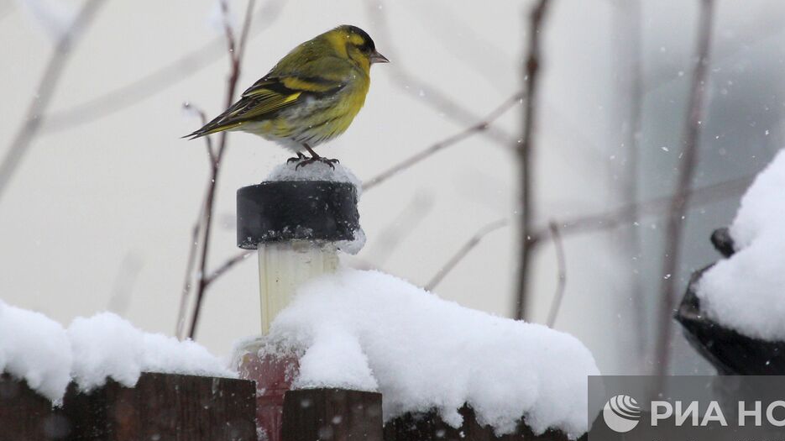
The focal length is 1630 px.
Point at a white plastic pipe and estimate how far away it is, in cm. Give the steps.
Pixel: (290, 271)
Endpoints: (261, 300), (332, 242)
Size in the image = √((332 - 261)² + (300 - 242)²) = 92 px
Actual size ≈ 5.2 cm
Depth = focal length × actual size / size in the image = 1630 × 5.2 / 92 = 92.1 cm
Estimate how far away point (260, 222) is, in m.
0.908
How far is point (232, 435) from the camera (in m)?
0.816
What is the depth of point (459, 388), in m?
0.931
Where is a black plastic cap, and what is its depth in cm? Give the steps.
Pixel: (296, 212)
Endpoints: (237, 216), (358, 209)
Size in the image = √((358 - 237)² + (216 - 209)²) = 121 px
Actual size ≈ 6.8 cm
Depth = focal length × actual size / size in the image = 1630 × 6.8 / 121 = 91.6 cm
